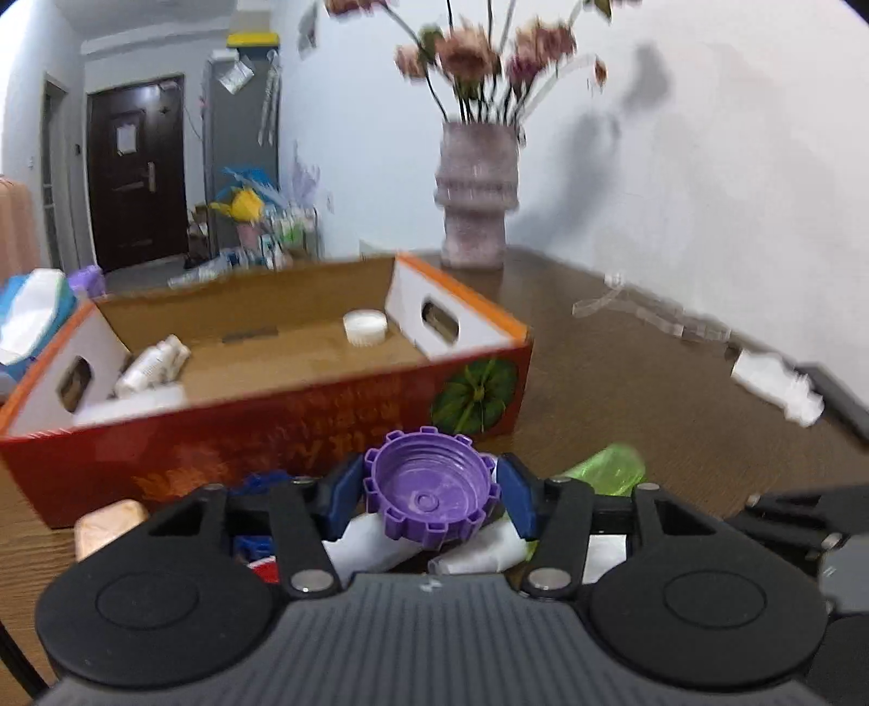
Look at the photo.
Prompt: Is the white cap at 365,327 more than 30 millimetres wide, edge to edge? Reply YES or NO.
Response: YES.

Prompt: Is the purple notched cap at 431,486 nearer to the camera than the white cap at 365,327, or the other way round? Answer in a sentence.
Response: Between the white cap at 365,327 and the purple notched cap at 431,486, the one closer to the camera is the purple notched cap.

Prompt: Which is farther out, the red cardboard box at 260,428 or the small white bottle at 152,365? Answer in a sentence.
Response: Comparing the red cardboard box at 260,428 with the small white bottle at 152,365, the object at greater depth is the small white bottle.

